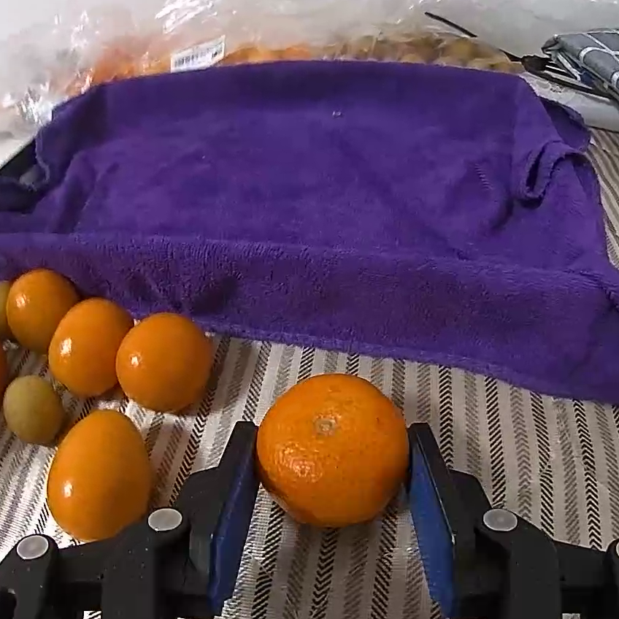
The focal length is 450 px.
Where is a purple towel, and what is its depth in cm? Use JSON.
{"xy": [390, 210], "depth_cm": 19.9}
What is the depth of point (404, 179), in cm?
21.6
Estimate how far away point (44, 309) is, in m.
0.149
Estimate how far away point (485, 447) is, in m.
0.130
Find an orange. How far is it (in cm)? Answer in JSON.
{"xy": [333, 441], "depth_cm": 10.0}
